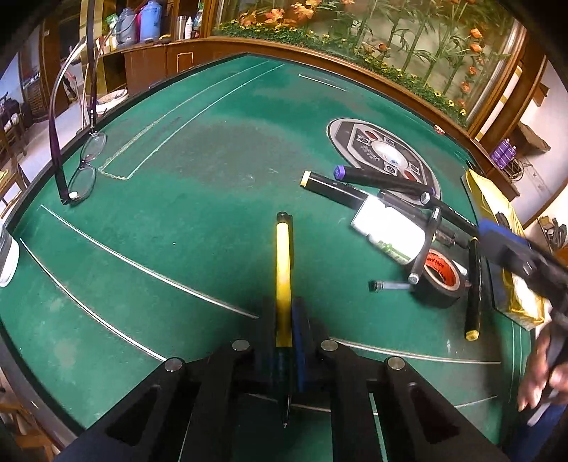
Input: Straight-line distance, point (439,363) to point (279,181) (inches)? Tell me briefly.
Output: Straight line: 8.5 inches.
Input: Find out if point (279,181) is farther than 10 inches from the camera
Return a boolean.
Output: False
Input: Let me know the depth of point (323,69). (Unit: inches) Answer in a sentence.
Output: It's 18.7 inches away.
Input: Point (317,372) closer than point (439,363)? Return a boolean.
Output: True
